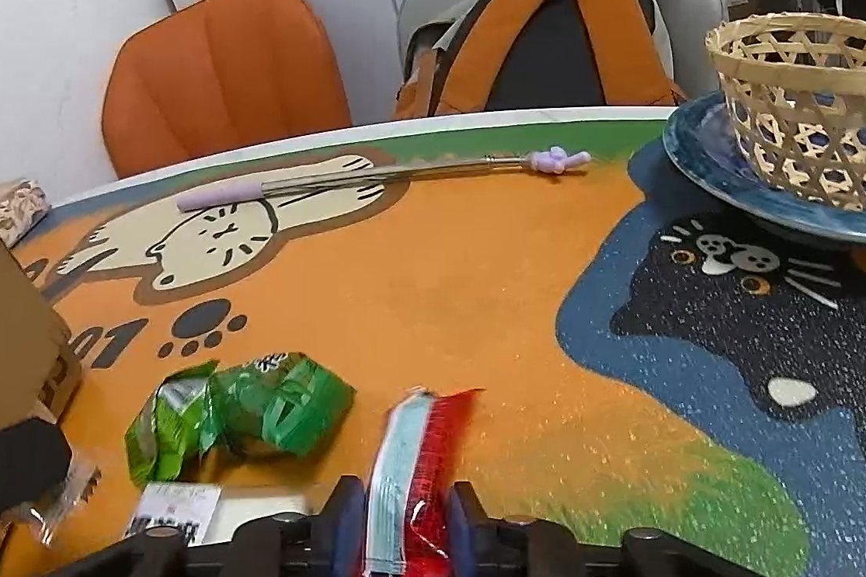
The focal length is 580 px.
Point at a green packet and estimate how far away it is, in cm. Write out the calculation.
Position in the image: (273, 404)
Edge pixels: (229, 368), (246, 456)
Size in pixels = sqrt((246 - 229)^2 + (456 - 368)^2) = 90 px
Actual size: about 3.1 cm
Distance from the camera = focal length * actual size / size in pixels = 580 * 3.1 / 90 = 20.0 cm
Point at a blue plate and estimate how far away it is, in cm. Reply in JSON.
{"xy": [700, 145], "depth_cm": 23.3}
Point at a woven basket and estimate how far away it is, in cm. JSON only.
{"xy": [825, 96], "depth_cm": 16.0}
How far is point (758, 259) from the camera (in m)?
0.212
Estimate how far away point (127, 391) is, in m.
0.274
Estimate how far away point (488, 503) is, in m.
0.173
